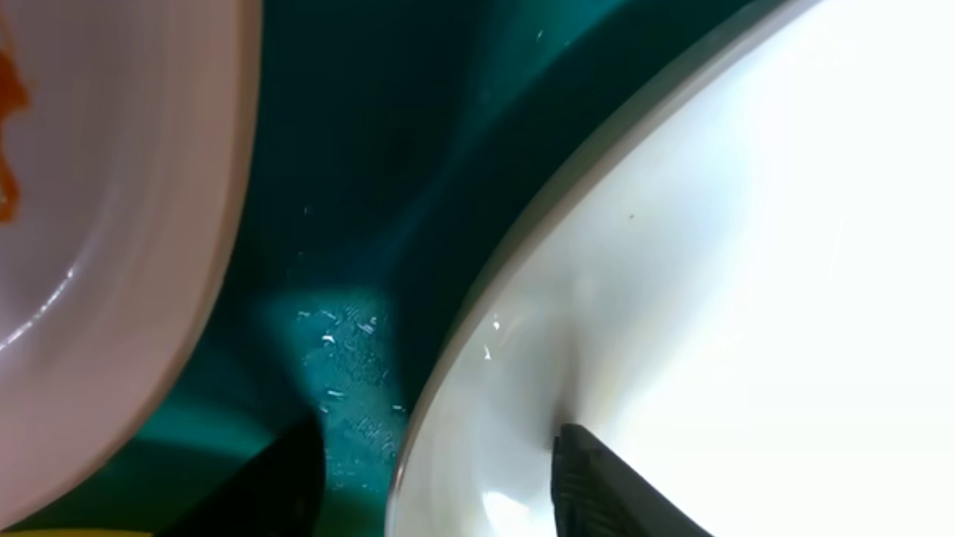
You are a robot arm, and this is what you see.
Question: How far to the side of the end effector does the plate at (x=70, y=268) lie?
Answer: left 47 mm

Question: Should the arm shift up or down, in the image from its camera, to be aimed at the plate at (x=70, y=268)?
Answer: up

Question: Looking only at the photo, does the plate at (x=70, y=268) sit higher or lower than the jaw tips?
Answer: higher

